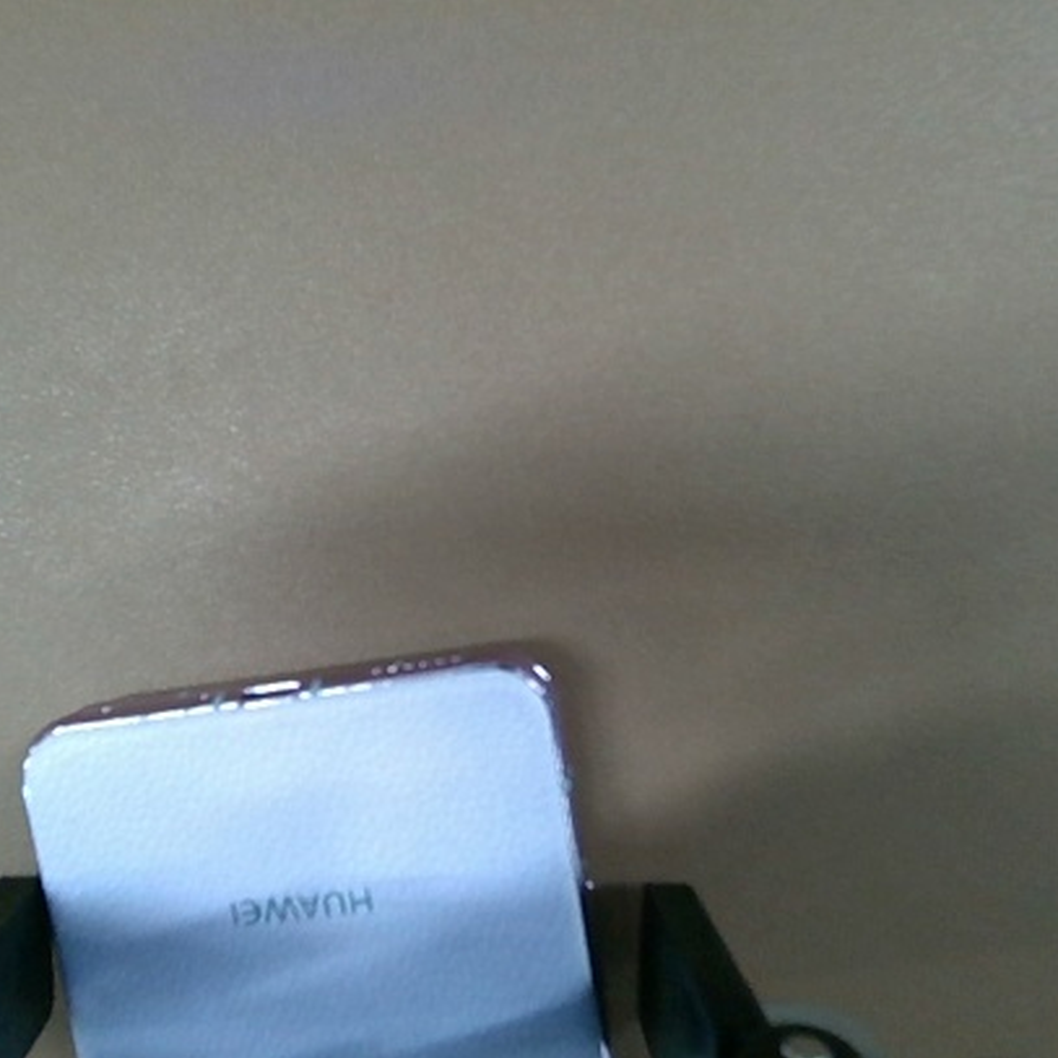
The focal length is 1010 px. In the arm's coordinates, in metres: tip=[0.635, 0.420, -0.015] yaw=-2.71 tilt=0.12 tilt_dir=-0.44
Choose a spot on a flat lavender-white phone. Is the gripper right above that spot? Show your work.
Flat lavender-white phone: at (323, 931)
Spot straight below the gripper: (356, 908)
Error right in the image: about 0.000 m
Error up in the image: about 0.008 m (as if seen from straight overhead; perspective puts the point's pixel below the landing spot)
Image right, in the arm's axes = (cos(yaw), sin(yaw)) = (cos(-2.71), sin(-2.71)) = (-0.908, -0.418)
Image up, in the arm's axes = (-sin(yaw), cos(yaw)) = (0.418, -0.908)
Move = error right * image right + error up * image up = 0.000 * (-0.908, -0.418) + 0.008 * (0.418, -0.908) = (0.003, -0.007) m
Target = tip + move = (0.635, 0.420) + (0.003, -0.007) = (0.638, 0.413) m
Distance to move = sqrt(0.003^2 + (-0.007)^2) = 0.008 m
Lined up (within 0.02 m)? 0.008 < 0.02, so yes
